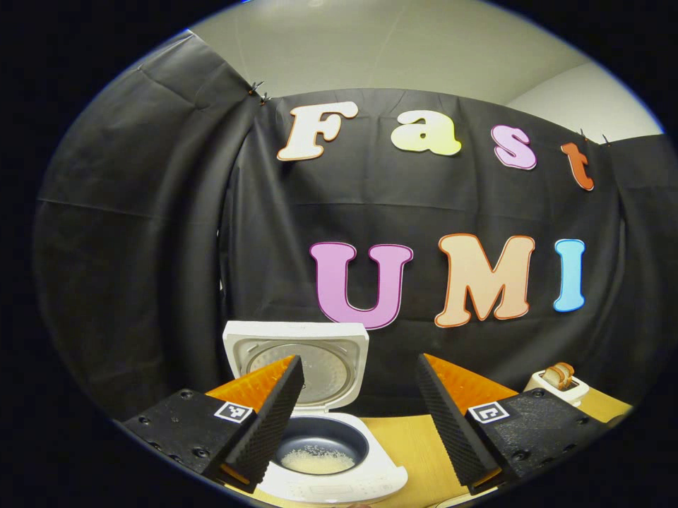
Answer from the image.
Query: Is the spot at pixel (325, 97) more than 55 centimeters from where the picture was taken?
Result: yes
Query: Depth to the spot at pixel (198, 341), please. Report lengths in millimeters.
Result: It's about 498 millimeters away.
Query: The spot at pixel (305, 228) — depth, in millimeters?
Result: 680 millimeters or so.
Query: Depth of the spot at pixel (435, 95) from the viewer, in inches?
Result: It's about 23.8 inches away.
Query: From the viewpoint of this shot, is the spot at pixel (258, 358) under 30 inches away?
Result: yes
